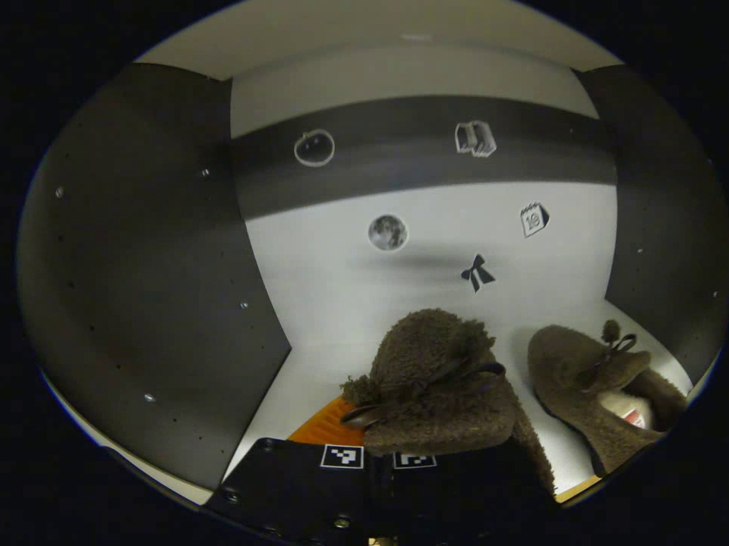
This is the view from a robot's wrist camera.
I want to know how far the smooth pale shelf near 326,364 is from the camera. 27.5 cm
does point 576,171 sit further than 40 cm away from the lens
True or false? false
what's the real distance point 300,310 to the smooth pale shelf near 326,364 8.1 cm
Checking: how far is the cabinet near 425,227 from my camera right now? 23.3 cm
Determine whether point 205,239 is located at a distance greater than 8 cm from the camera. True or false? true
